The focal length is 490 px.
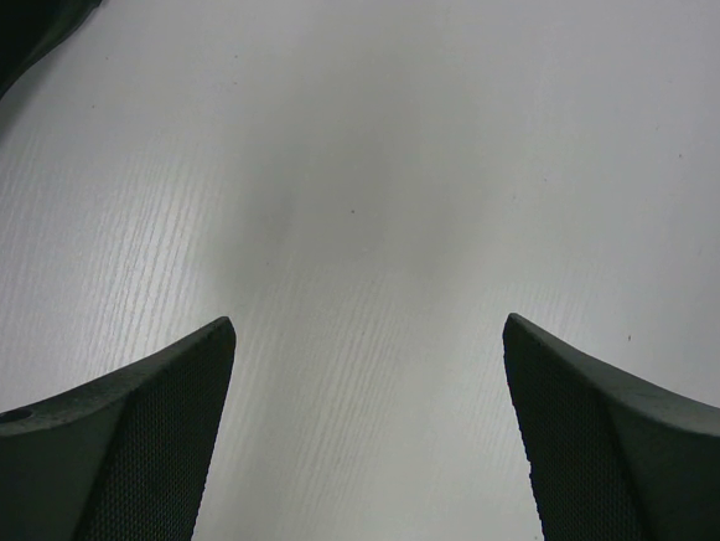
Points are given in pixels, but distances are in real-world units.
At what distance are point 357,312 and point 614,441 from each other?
221 mm

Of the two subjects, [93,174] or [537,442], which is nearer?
[537,442]

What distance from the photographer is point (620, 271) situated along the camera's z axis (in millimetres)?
342

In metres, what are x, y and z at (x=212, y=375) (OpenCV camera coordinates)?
(-0.039, 0.028, 0.130)

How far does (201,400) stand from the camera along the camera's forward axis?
0.121 meters

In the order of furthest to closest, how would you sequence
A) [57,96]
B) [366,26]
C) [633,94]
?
1. [633,94]
2. [366,26]
3. [57,96]

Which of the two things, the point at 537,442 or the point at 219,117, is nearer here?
the point at 537,442

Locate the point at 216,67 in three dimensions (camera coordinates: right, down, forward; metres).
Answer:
(-0.077, -0.109, 0.261)

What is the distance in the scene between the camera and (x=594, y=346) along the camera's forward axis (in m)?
0.343

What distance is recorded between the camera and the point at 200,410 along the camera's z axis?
0.120 m

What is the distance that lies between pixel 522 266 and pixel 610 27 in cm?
17.2

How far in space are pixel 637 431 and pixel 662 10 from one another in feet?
1.217

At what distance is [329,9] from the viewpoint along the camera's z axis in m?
0.272

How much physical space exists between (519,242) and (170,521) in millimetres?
270

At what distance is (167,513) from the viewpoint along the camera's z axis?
10.2cm

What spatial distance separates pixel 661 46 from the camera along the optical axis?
332 mm

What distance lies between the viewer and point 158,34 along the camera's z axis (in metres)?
0.252

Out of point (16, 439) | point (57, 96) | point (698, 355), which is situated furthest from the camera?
point (698, 355)

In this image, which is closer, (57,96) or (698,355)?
(57,96)

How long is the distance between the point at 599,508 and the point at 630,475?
0.047ft

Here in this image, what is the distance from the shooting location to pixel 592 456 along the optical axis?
0.087 metres

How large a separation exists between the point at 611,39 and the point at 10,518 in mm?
385

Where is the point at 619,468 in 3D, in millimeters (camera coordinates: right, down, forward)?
(42, 32, 78)
